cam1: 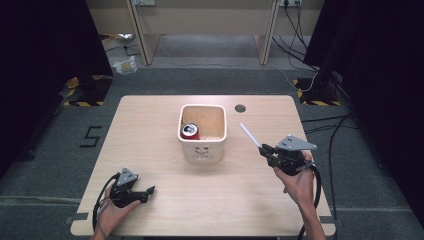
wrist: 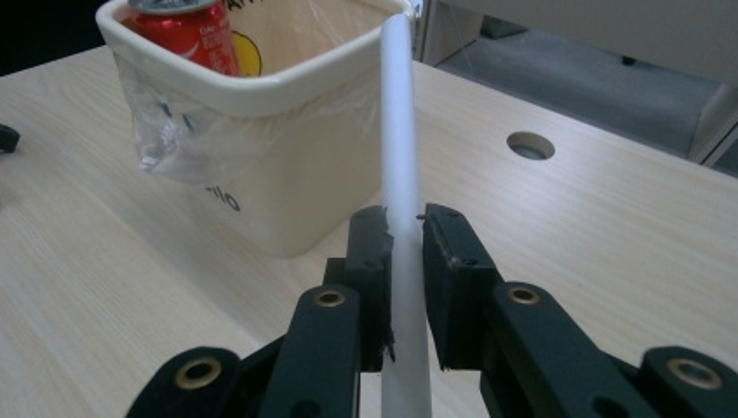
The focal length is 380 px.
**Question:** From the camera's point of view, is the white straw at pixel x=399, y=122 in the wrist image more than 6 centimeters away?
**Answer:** Yes

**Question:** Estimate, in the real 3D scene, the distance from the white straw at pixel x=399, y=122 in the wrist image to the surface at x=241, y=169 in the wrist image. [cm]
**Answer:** Roughly 11.9 centimeters

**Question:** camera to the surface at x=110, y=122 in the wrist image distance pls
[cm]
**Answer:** Roughly 39.7 centimeters

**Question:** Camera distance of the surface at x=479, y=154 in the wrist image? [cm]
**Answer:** Roughly 38.4 centimeters

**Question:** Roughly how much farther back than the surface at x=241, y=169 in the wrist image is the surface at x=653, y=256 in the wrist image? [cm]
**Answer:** Roughly 9.2 centimeters

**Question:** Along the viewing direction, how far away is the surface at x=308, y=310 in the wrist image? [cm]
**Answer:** Roughly 6.7 centimeters

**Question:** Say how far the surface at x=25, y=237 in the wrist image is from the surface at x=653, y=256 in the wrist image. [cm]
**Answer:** Roughly 49.8 centimeters

